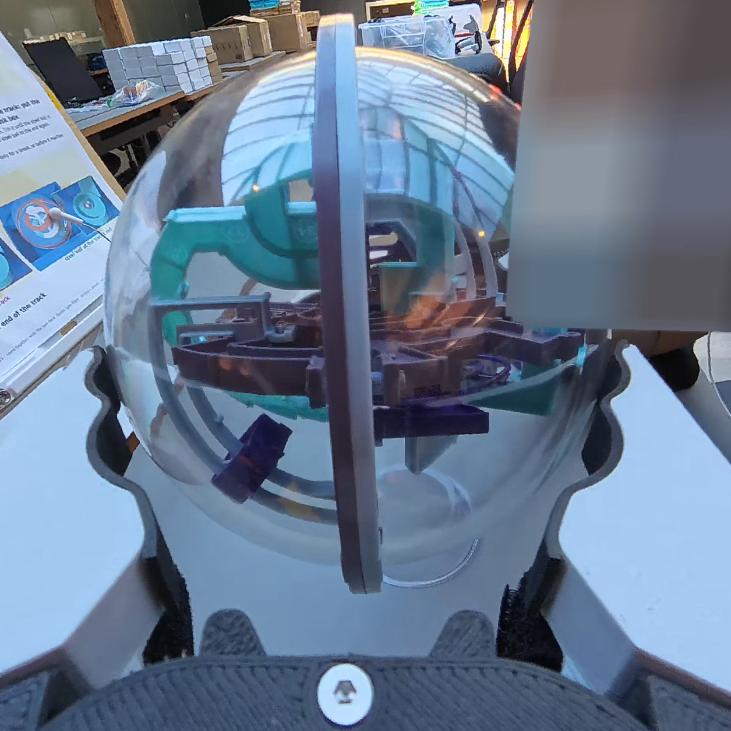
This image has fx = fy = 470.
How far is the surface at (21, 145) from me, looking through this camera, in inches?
The depth is 16.2 inches.
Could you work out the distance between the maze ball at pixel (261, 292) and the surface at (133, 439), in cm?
Just about 45.7 centimeters.
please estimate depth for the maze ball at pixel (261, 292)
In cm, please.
It's about 10.0 centimeters away.
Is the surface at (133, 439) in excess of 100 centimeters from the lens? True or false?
False
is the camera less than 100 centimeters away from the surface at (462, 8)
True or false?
False
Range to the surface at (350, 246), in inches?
That's 3.2 inches.
